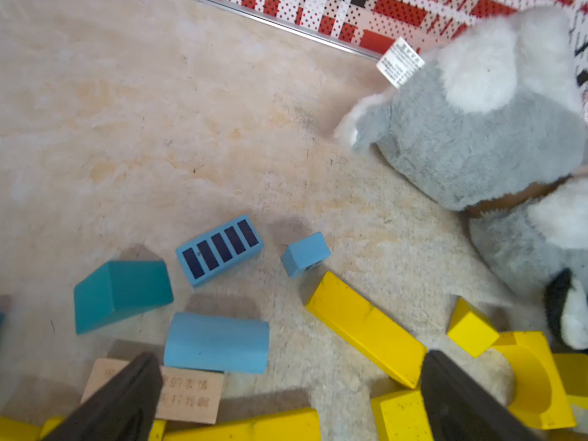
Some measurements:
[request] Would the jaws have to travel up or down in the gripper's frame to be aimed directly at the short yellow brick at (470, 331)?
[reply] Down.
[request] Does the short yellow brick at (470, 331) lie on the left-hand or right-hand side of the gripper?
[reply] Right.
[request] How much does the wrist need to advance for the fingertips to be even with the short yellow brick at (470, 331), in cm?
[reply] 9.9 cm.
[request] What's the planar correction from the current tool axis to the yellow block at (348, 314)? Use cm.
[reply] 4.4 cm right, then 7.4 cm down.
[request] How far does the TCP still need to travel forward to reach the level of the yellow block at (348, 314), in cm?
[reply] 9.1 cm.
